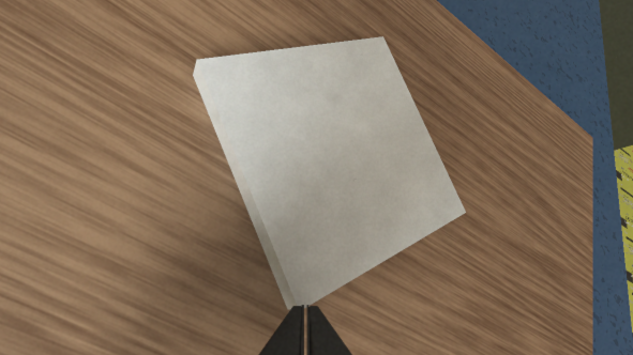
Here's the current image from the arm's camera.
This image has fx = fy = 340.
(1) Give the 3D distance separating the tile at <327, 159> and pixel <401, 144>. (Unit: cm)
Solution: I'd say 3.8 centimetres.
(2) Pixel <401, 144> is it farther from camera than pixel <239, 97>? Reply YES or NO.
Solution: YES
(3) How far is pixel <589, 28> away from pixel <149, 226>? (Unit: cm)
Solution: That's roughly 38.3 centimetres.
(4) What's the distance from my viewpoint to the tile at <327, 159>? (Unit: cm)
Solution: Looks like 12.6 centimetres.
